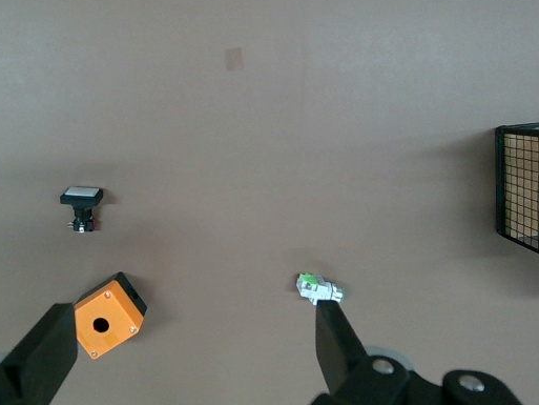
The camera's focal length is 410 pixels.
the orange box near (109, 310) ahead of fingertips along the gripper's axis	14.1 inches
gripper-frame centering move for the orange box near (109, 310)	left: 5.6 inches; down: 6.8 inches
